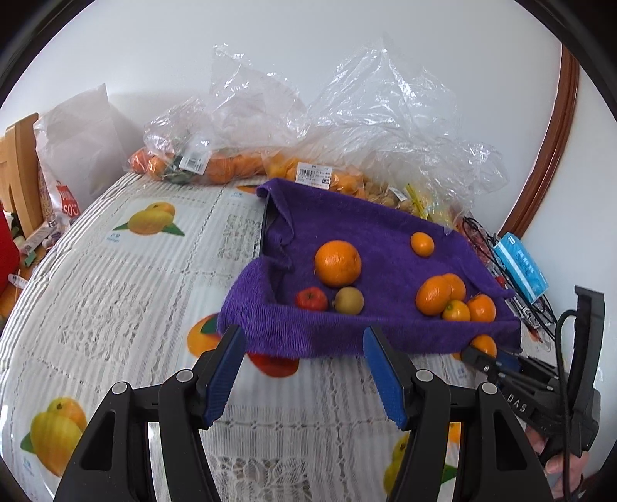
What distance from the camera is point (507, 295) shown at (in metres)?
0.25

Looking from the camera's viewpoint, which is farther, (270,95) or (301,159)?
(301,159)

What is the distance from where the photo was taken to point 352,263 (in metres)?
0.21

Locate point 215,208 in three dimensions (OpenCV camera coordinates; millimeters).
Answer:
(-109, -72, 269)

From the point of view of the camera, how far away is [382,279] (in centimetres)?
25.2

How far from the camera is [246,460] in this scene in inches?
4.23

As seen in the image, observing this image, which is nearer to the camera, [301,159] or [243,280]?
[243,280]

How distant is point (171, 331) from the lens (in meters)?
0.15

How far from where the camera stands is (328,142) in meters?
0.30

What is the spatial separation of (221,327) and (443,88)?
0.43 m

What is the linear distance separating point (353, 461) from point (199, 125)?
363 mm

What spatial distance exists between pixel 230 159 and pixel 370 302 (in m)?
0.27

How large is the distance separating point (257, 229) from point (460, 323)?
236 mm

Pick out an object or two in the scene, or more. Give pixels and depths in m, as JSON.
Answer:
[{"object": "tablecloth", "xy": [116, 294], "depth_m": 0.157}]

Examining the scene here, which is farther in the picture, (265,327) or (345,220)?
(345,220)

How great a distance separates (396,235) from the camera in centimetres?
32.9

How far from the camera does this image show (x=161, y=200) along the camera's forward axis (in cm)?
25.5

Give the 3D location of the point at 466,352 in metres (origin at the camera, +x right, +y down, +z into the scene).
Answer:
(0.169, 0.088, 0.193)
